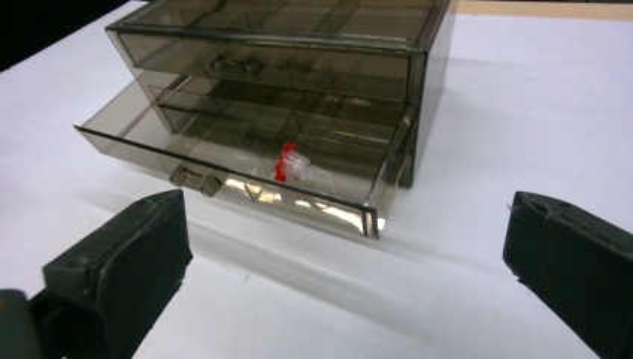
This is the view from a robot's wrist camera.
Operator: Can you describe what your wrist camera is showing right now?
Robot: A smoky, see-through plastic drawer unit sits on a white surface with one of its lower drawers pulled open. A small red and whitish item is inside the open drawer. Two dark gripper fingers reach in from the left and right sides of the view.
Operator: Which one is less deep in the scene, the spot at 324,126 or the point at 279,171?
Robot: the point at 279,171
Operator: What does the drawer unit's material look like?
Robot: It is smooth, shiny and see-through, with a smoky grey-brown tint.
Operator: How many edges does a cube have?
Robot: 12 edges
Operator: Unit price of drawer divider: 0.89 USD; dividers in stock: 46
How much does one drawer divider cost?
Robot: 0.89 USD
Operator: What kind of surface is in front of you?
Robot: A plain white surface
